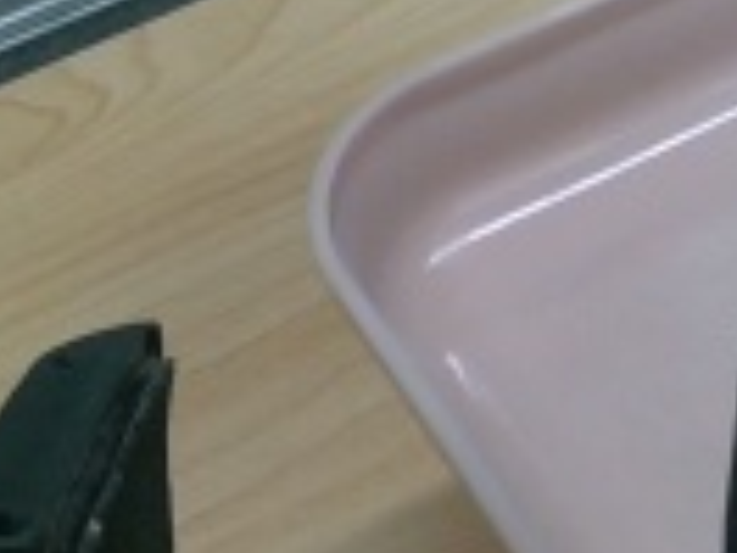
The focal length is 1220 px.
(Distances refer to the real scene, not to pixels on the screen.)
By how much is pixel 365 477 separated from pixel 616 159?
0.309ft

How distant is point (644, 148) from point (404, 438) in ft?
0.302

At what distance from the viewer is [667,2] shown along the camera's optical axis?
165mm

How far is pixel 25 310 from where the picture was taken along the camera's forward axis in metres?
0.266

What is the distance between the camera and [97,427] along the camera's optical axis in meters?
0.084

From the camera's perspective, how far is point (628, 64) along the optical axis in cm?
16.7

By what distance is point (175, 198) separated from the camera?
279 millimetres

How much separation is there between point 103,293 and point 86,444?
0.623ft

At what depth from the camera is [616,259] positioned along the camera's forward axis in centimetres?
16.5

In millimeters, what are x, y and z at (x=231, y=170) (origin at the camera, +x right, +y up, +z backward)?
(-32, 24, -282)

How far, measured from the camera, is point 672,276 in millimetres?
164

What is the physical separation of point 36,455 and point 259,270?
188mm

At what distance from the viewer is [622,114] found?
17.1 centimetres

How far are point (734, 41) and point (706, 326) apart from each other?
0.042 m

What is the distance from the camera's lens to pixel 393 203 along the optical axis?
16.0cm

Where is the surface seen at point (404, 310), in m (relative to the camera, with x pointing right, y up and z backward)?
(0.005, -0.005, -0.163)

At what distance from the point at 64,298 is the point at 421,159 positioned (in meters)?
0.132

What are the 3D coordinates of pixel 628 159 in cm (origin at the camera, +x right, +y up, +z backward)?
(3.6, 1.6, -17.2)
